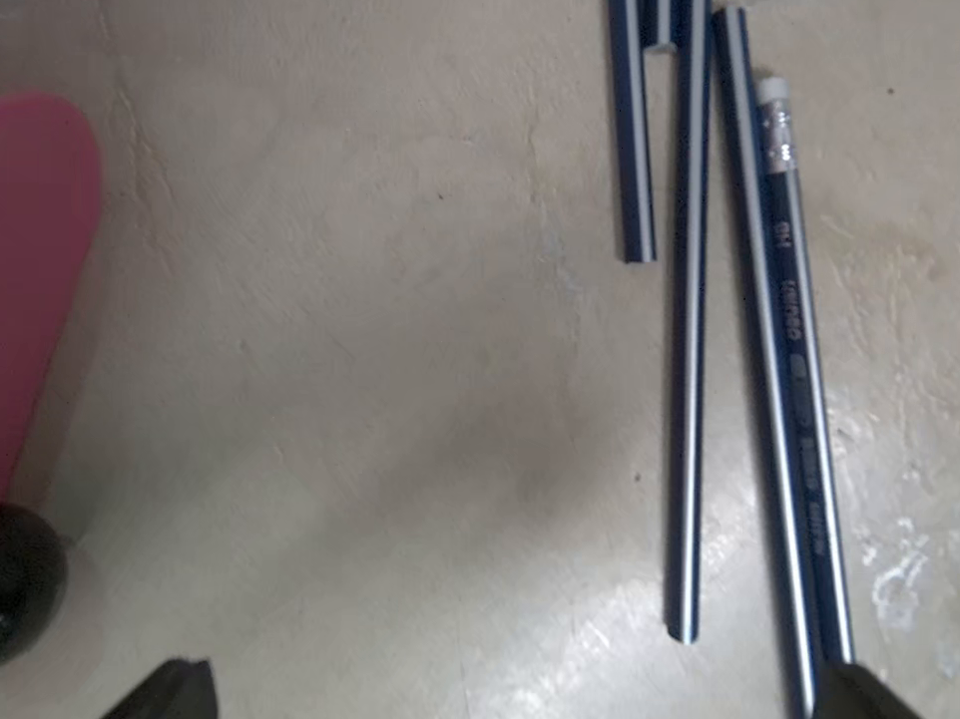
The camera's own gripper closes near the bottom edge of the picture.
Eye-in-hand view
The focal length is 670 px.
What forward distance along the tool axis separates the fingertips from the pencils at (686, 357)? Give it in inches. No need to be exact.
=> 3 inches
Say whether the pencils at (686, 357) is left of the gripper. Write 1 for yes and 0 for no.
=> 0
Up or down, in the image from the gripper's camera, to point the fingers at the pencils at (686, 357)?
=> up
